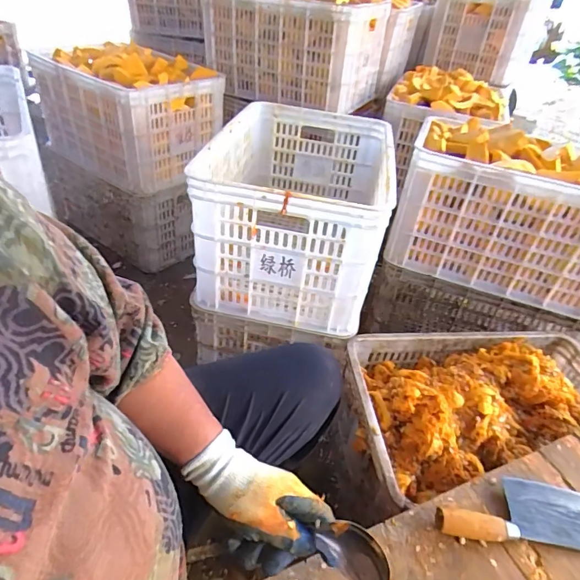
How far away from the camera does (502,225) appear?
0.892 metres

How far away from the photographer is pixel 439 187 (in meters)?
0.901

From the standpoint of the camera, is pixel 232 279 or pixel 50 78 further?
pixel 50 78

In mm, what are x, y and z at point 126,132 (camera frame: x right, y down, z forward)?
(-422, -408, 1088)

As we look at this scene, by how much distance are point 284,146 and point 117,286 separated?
2.815 ft

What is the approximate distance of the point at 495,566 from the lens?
520 millimetres

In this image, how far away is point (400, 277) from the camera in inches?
41.78

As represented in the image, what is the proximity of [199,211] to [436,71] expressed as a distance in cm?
117.3

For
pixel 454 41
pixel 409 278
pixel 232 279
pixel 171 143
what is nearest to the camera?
pixel 232 279

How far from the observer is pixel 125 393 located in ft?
1.246

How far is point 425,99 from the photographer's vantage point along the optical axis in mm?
1223

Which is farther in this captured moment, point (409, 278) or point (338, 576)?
point (409, 278)

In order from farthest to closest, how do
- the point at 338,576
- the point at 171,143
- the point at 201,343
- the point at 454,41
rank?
the point at 454,41, the point at 171,143, the point at 201,343, the point at 338,576

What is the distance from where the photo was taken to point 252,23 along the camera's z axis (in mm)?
1137

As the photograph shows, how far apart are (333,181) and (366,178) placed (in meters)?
0.089

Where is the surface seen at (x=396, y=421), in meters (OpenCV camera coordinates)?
(0.190, 0.234, 0.748)

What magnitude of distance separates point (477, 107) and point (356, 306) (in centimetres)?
79.8

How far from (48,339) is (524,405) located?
2.634 ft

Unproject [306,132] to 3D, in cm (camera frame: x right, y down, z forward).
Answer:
(4.4, -40.8, 109.0)

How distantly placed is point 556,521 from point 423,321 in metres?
0.618

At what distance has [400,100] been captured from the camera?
1.236 metres

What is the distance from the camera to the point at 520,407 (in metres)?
0.772

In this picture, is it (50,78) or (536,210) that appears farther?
(50,78)
